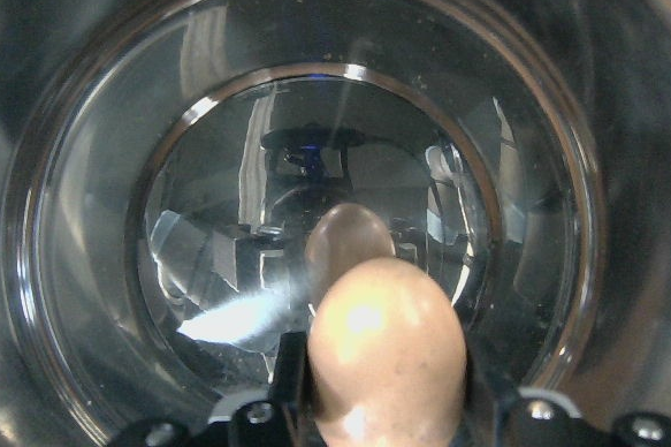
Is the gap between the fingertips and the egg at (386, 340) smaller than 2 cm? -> No
